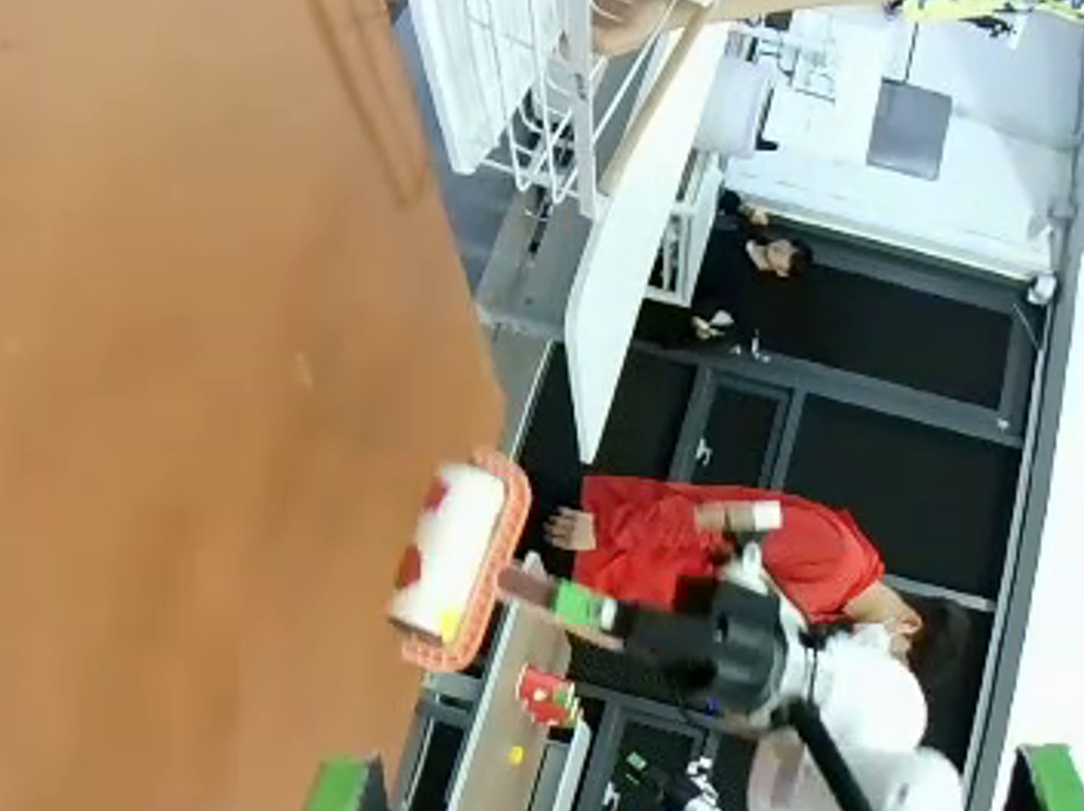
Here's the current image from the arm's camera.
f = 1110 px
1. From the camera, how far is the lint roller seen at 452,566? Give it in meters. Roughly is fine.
Around 0.65 m
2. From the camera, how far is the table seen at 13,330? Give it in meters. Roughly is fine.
Around 0.38 m
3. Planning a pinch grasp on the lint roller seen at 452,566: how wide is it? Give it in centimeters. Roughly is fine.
Around 6 cm
